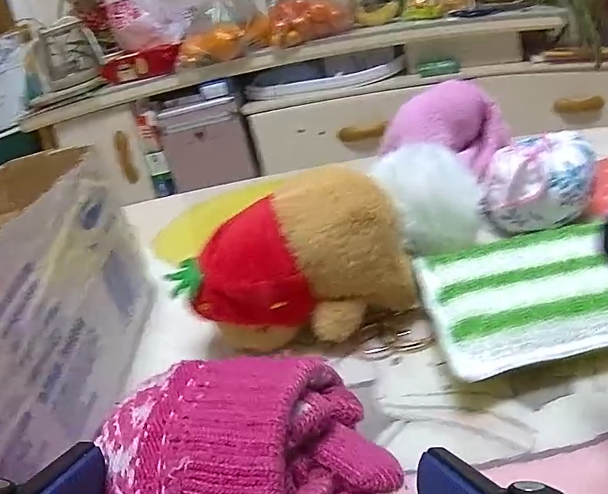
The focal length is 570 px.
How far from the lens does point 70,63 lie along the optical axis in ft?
4.044

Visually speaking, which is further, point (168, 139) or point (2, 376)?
point (168, 139)

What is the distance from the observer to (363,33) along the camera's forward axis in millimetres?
1026

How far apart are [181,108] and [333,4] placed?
36.7cm

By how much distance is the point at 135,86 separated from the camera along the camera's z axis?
1.111 m

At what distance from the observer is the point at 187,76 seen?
3.556ft

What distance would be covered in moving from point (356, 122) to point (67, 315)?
946 millimetres

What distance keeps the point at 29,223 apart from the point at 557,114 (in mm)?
1083

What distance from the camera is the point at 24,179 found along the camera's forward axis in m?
0.248

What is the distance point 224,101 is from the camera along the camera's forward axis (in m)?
1.090

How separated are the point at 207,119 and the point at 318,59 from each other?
25.2cm

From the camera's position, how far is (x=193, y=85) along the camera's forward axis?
112.8 centimetres

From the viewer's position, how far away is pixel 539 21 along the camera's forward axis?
98.5 centimetres

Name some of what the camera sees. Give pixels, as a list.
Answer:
- magenta knitted glove (236, 484)
- red strawberry hat (246, 257)

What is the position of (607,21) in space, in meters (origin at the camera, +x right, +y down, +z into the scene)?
(0.643, -0.495, 1.017)

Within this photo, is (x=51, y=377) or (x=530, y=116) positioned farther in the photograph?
(x=530, y=116)

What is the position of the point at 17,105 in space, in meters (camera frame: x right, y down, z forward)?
(-0.752, -0.397, 1.348)
